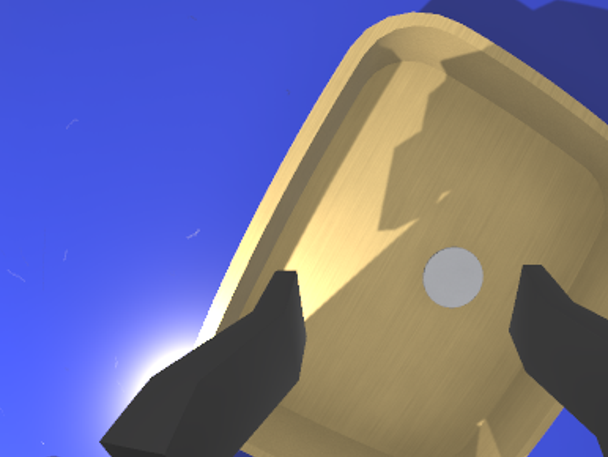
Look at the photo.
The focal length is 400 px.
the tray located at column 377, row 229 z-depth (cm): 14.8
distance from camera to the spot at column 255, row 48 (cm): 15.3
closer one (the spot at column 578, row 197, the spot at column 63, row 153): spot at column 578, row 197
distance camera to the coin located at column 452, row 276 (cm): 14.3
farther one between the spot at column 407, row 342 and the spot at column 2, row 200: spot at column 2, row 200
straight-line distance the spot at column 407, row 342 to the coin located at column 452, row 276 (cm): 3.3
